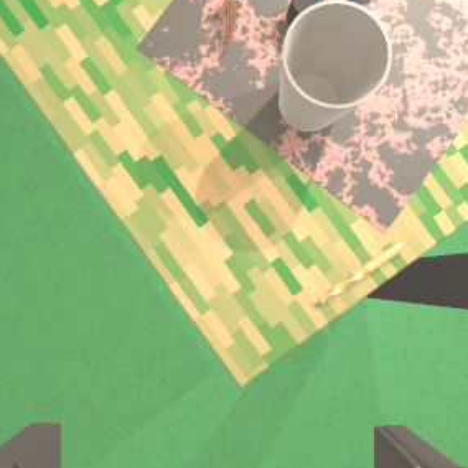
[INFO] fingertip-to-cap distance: 43.1 cm.
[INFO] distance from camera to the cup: 42.7 cm.
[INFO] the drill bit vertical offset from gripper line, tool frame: 4.7 cm up.
